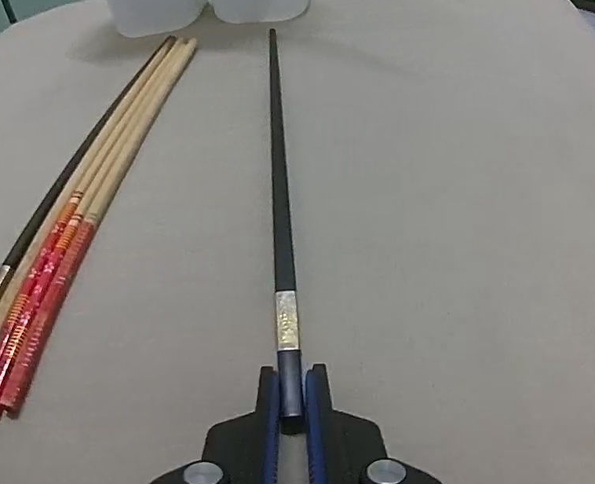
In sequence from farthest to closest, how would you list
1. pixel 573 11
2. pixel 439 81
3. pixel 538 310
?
pixel 573 11 → pixel 439 81 → pixel 538 310

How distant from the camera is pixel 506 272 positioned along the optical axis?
0.14 metres

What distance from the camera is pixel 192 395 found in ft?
0.42

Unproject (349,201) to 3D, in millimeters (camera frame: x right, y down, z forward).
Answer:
(19, -14, 171)

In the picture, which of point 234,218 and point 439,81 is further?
point 439,81

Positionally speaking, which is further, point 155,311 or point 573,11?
point 573,11

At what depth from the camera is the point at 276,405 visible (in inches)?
3.98

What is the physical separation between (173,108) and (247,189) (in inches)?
3.28

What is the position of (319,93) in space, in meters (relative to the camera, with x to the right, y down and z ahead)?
(0.011, -0.071, 0.224)

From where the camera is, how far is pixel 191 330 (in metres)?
0.14

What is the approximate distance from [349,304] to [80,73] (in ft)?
0.83

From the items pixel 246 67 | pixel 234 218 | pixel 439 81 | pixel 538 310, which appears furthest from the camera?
pixel 246 67

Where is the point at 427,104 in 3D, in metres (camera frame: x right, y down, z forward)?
(0.059, -0.063, 0.209)

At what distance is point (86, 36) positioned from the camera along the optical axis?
33.9 cm

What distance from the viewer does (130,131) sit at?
217 millimetres

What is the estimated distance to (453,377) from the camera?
0.12 m

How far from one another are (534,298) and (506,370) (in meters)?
0.03

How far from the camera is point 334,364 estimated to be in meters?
0.13

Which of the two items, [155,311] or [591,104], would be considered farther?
[591,104]

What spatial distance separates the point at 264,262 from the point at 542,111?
14.8cm

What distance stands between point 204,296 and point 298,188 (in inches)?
2.21

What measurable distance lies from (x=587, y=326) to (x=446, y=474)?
0.209ft

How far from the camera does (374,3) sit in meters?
0.30
